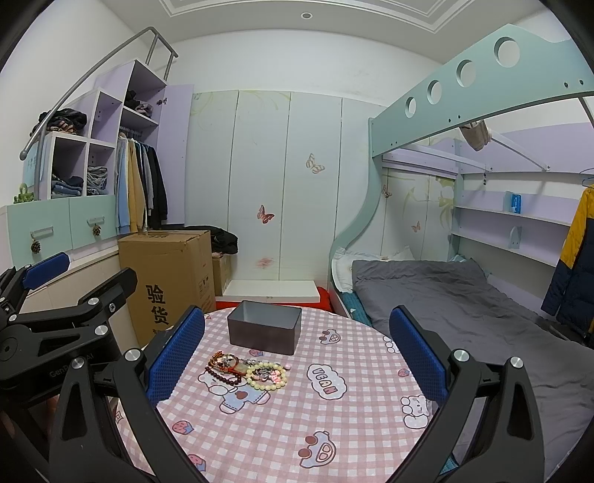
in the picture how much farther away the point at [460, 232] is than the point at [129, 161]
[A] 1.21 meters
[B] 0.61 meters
[B]
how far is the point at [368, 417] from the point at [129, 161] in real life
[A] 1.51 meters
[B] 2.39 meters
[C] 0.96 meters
[A]
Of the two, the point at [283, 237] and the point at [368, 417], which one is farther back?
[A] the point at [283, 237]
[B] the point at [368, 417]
[A]
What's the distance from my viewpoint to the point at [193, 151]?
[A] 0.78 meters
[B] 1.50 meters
[B]
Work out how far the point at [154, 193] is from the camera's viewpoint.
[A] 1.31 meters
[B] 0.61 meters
[A]
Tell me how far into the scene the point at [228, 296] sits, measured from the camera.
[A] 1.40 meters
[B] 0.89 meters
[A]
